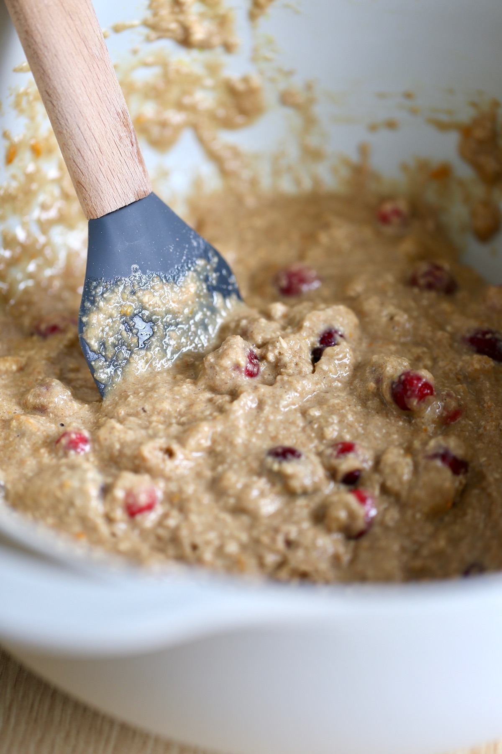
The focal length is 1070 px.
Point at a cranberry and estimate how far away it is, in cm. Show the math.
Location: (434, 278)
Opposite edges: (412, 273), (456, 284)
Span in pixels = √((456 - 412)² + (284 - 273)²) = 45 px
Physical span ≈ 1.5 cm
Distance = focal length · physical span / span in pixels = 1070 · 1.5 / 45 = 35.7 cm
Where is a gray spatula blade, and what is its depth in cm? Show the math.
Location: (143, 258)
Opposite edges: (78, 321), (193, 229)
Span in pixels = √((193 - 78)² + (321 - 229)²) = 147 px
Physical span ≈ 4.6 cm
Distance = focal length · physical span / span in pixels = 1070 · 4.6 / 147 = 33.5 cm
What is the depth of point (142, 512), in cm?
29.2
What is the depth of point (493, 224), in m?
0.391
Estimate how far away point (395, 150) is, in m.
0.399
